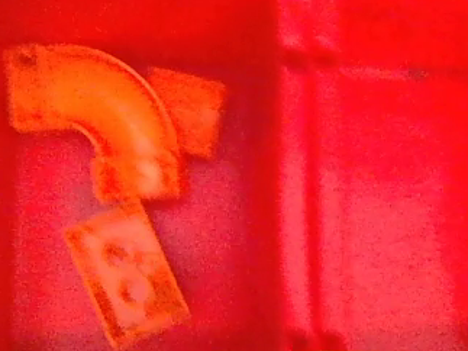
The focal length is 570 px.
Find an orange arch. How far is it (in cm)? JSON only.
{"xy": [103, 118], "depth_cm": 22.1}
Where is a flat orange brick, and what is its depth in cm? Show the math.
Pixel: (125, 277)
Edges: (99, 213), (153, 332)
Apparent span = sqrt((153 - 99)^2 + (332 - 213)^2) = 131 px
True span ≈ 5.0 cm
Depth = focal length * true span / apparent span = 570 * 5.0 / 131 = 21.8 cm
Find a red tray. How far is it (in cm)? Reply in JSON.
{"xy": [296, 147], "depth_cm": 17.7}
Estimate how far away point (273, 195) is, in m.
0.184
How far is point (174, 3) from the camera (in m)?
0.193
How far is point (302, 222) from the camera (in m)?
0.174
